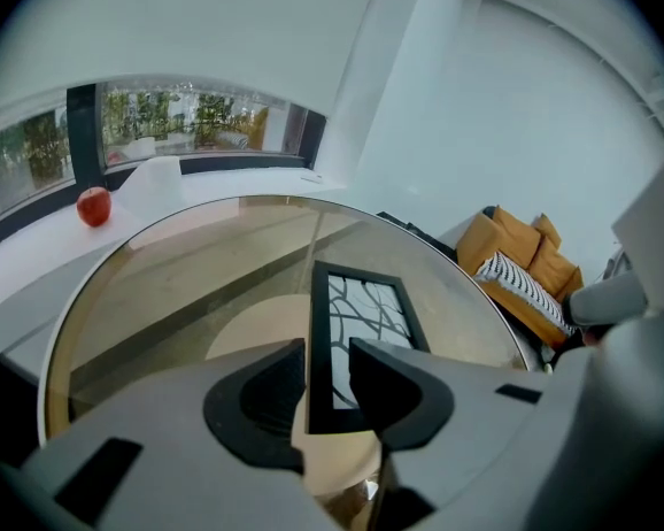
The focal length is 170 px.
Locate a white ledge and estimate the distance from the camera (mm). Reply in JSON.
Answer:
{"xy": [271, 181], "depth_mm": 549}

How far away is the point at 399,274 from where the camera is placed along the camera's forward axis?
16.19 inches

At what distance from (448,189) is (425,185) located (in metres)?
0.20

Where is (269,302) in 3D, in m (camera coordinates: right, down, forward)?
(-0.157, 0.095, 0.420)

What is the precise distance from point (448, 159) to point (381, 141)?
0.88 meters

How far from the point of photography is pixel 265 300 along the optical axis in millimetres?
419

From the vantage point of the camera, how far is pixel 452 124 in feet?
3.35

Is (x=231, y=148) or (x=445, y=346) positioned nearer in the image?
(x=445, y=346)

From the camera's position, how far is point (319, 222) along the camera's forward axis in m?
0.40

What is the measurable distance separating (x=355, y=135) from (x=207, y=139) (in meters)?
0.62

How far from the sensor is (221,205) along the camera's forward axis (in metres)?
0.25

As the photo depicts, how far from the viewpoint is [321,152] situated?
768 millimetres

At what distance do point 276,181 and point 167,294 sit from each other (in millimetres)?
500

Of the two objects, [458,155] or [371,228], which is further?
[458,155]

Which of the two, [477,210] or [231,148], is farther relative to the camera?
[477,210]

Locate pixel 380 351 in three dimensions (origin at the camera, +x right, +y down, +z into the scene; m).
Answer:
(0.025, 0.043, 0.082)

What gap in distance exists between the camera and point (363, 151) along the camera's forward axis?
0.68 m

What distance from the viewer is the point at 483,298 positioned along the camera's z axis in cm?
29.0
